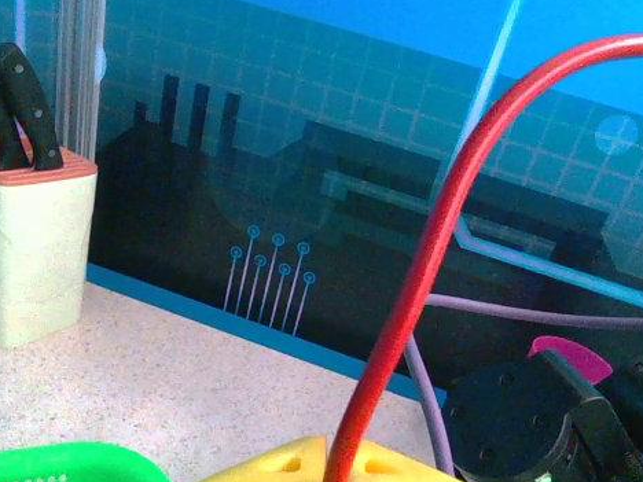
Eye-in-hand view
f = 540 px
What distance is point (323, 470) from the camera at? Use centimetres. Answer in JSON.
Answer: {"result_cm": 8}
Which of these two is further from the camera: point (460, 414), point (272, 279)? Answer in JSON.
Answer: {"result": "point (272, 279)"}
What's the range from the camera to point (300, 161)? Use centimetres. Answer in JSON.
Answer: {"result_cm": 69}
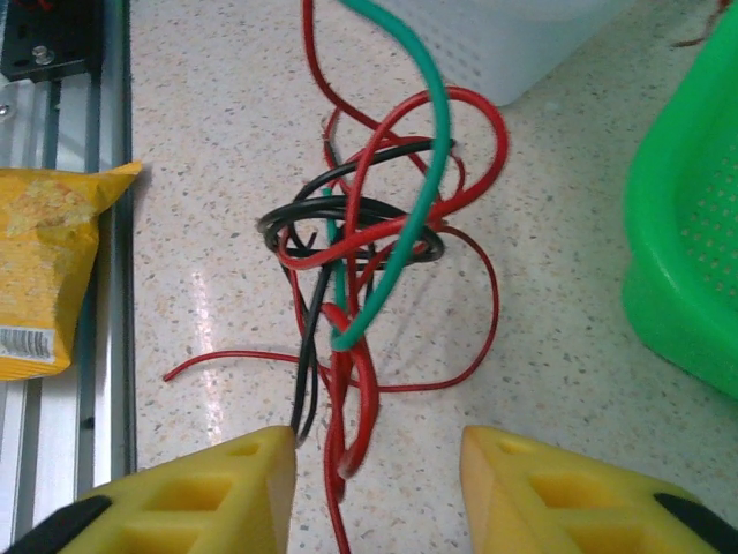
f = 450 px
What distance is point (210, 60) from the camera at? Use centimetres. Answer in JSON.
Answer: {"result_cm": 33}
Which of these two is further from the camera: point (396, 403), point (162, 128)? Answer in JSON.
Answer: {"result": "point (162, 128)"}
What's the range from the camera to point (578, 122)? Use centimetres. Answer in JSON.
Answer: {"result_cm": 29}
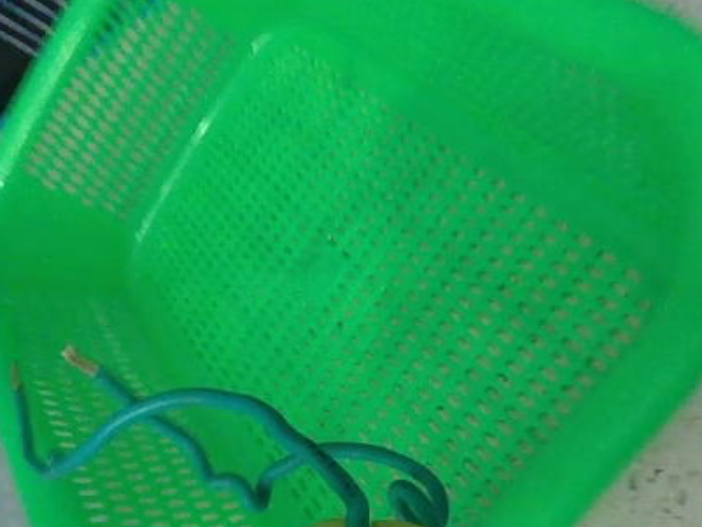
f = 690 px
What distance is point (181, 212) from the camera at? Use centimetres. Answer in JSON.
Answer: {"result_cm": 43}
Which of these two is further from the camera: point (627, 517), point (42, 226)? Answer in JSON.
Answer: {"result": "point (42, 226)"}
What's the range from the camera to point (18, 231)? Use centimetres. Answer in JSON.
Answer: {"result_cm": 40}
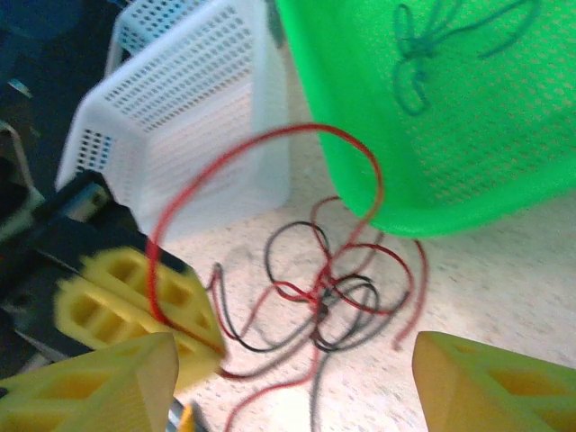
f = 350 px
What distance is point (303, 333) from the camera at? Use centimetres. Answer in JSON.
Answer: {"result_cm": 32}
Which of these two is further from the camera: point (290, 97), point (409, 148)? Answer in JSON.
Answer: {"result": "point (290, 97)"}
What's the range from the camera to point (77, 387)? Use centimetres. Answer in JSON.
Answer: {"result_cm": 7}
